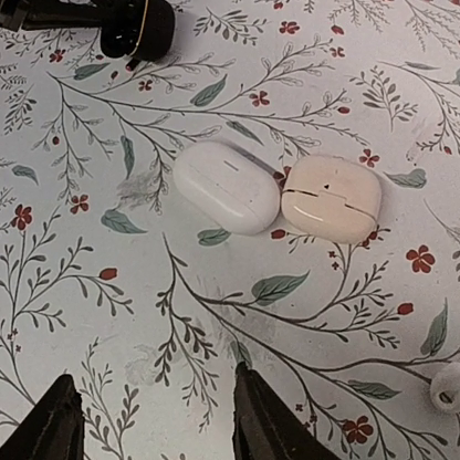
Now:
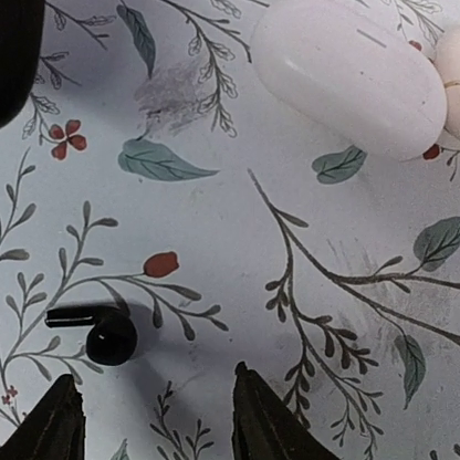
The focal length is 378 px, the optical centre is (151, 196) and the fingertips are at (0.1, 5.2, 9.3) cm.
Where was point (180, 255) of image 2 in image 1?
[119, 270]
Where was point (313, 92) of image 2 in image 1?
[192, 194]
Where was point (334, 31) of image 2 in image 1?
[209, 162]
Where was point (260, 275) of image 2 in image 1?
[156, 288]
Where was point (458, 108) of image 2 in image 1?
[286, 206]
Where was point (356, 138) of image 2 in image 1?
[219, 221]
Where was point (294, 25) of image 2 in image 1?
[190, 159]
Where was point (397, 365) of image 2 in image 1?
[230, 360]
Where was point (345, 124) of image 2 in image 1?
[211, 213]
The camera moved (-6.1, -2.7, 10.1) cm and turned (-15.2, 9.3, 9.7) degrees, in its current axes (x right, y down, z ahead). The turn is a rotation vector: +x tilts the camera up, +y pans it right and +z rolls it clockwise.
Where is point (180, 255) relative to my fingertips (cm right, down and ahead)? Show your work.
In image 1: (119, 270)
Lens distortion: small
Without the rotation = (119, 270) rotated by (15.2, -9.3, -9.7) degrees = (62, 179)
Shift in x = 62 − 180 = -118 px
Pixels from centre = 62 − 151 = -89 px
Depth = (focal length × move right − pixels from centre × move ahead) / shift = (378 × (-6.1) − (-89) × 10.1) / (-118) = (-2305.8 − (-898.9)) / (-118) = -1406.9 / (-118) = 11.9 cm
Right of the camera = (x − centre x) × depth / focal length = (180 − 151) × 11.9 / 378 = 0.9 cm
Down from the camera = (y − centre y) × depth / focal length = (255 − 196) × 11.9 / 378 = 1.9 cm
Offset = (right, down, depth) − fingertips = (0.9, 1.9, 11.9) − (0.1, 5.2, 9.3) = (0.8, -3.3, 2.6) cm
Between the fingers? no
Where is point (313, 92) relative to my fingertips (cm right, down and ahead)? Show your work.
In image 1: (192, 194)
Lens distortion: too large to triangulate
Depth by eye ≈ 9.6 cm
Right of the camera ≈ 4.5 cm
Down from the camera ≈ -2.9 cm
Offset = (right, down, depth) − fingertips = (4.5, -2.9, 9.6) − (0.1, 5.2, 9.3) = (4.4, -8.1, 0.3) cm
Between the fingers? no
